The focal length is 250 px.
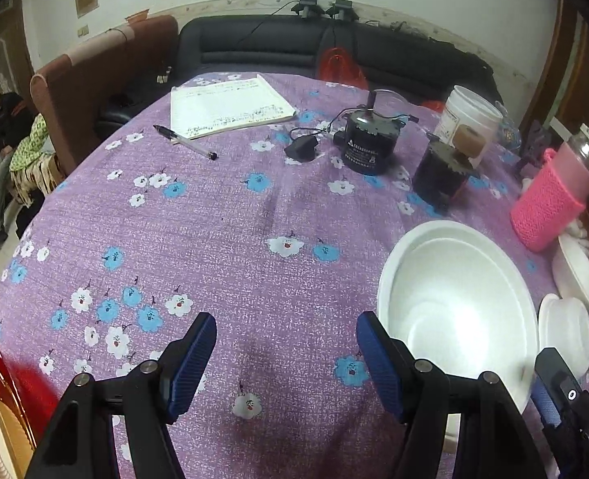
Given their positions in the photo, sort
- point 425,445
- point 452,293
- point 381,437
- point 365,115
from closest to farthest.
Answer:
point 425,445 → point 381,437 → point 452,293 → point 365,115

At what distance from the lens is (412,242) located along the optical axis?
0.456ft

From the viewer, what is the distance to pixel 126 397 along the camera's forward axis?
0.052 m

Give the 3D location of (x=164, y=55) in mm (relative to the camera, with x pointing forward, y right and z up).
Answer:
(1049, -751, 1100)

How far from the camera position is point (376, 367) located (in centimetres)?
8.4

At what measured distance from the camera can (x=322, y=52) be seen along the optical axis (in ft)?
3.137

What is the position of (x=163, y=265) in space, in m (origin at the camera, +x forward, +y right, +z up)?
(0.180, -0.103, -0.020)

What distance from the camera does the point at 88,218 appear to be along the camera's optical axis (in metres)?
0.197

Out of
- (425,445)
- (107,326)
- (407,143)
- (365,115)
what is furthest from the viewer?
(407,143)

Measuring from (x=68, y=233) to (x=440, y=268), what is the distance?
1.126 feet

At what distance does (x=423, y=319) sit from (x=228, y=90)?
434 mm

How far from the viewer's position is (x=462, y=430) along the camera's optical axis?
0.051 m

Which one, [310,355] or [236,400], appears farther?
[310,355]

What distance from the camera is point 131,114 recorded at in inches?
32.84

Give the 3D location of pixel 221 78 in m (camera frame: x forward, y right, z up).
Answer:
(0.418, -0.143, 0.326)

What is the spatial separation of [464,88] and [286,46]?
3.430 ft

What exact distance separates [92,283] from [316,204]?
0.213 meters

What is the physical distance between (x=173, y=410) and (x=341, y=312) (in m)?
0.132

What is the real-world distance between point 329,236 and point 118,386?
0.181m

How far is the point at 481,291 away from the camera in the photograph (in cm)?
15.6

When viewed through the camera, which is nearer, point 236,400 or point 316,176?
point 236,400

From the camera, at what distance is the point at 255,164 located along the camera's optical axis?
0.845 feet

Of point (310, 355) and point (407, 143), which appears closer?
point (310, 355)
